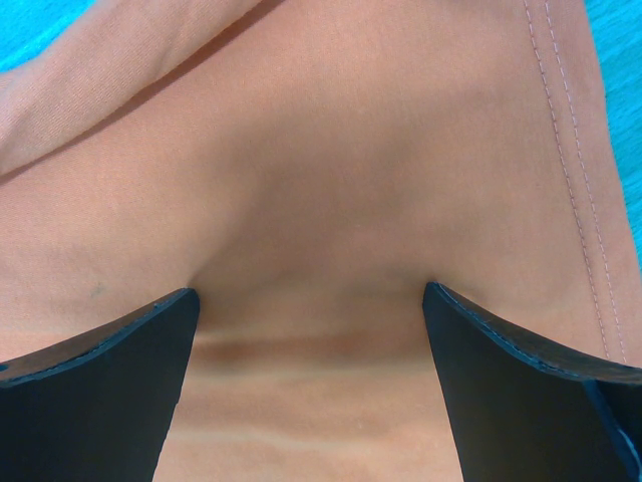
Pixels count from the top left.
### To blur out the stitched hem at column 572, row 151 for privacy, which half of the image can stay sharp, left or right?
Left

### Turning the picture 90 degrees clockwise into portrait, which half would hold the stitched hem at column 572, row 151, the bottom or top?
Bottom

